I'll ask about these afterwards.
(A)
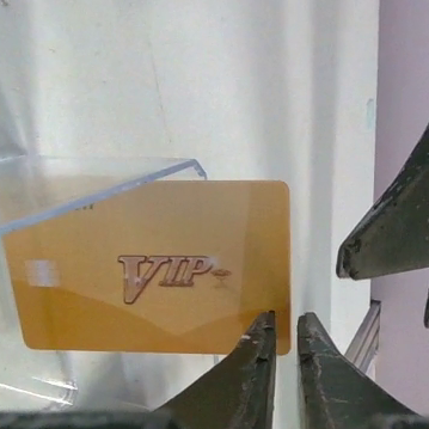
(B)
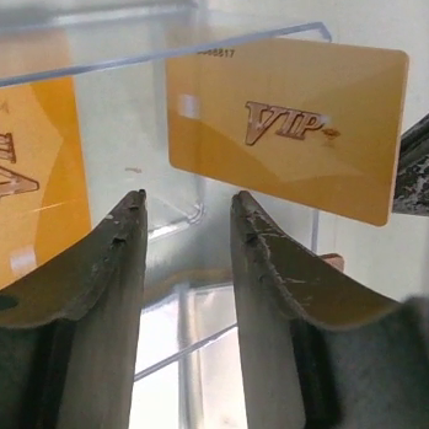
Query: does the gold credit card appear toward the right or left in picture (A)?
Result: left
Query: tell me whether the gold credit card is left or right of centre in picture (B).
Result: right
